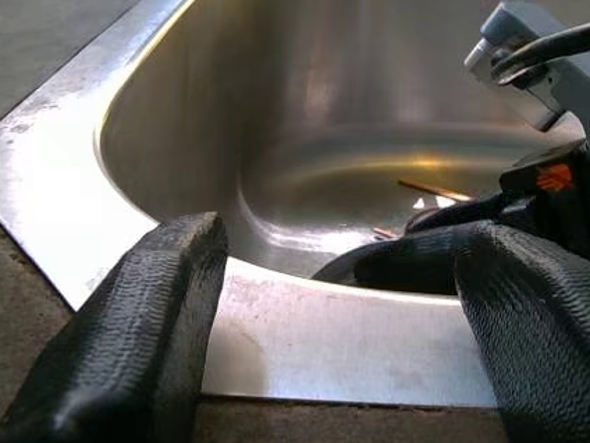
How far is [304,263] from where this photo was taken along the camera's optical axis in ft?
1.429

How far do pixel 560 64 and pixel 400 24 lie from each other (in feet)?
1.144

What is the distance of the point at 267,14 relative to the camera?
438 millimetres

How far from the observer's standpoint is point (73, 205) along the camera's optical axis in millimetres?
135

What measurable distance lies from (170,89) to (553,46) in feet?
0.568

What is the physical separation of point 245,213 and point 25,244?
13.15 inches

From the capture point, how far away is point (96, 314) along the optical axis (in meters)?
0.077

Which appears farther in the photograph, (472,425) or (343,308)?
(343,308)

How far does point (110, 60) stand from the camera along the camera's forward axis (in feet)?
0.736

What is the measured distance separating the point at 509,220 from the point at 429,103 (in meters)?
0.358

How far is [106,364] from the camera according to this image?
0.222ft

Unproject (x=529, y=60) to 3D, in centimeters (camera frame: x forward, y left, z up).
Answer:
(16.7, -7.1, 4.9)

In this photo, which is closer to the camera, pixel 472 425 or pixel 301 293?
pixel 472 425

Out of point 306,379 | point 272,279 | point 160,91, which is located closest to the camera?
point 306,379

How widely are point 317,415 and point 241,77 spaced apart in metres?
0.363

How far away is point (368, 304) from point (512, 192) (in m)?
0.122

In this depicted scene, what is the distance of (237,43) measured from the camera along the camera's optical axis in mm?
408

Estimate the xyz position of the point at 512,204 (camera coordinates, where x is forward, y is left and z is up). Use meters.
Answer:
(0.204, -0.079, 0.006)

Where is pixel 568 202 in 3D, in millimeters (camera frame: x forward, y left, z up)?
(188, -92, 6)

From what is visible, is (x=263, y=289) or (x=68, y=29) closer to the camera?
(x=263, y=289)

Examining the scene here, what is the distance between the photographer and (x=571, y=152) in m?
0.191

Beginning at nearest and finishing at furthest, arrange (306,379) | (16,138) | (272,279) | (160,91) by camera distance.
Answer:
(306,379) < (272,279) < (16,138) < (160,91)

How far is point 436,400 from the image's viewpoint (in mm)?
89
